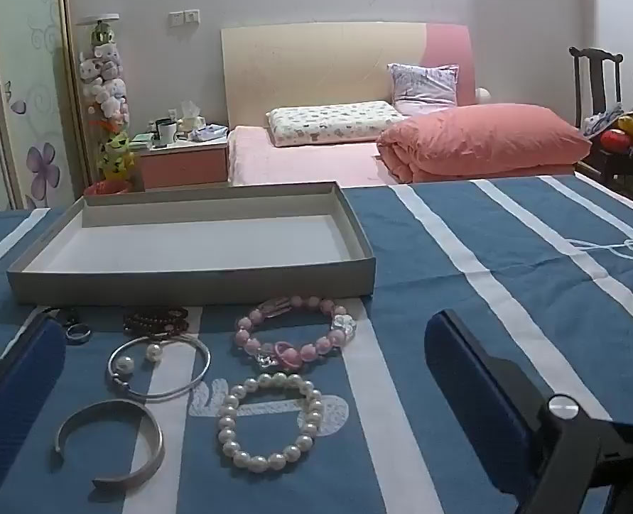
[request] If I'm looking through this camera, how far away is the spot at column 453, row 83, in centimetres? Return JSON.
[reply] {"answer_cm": 228.4}
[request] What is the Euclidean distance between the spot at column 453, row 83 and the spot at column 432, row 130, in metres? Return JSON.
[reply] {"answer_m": 1.181}
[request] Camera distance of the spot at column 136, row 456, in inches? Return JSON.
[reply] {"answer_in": 8.4}
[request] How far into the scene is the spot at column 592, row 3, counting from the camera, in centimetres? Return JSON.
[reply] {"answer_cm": 228.2}
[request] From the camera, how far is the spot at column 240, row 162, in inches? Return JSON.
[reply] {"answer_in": 69.4}
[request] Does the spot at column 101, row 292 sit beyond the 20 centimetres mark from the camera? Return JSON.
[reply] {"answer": true}
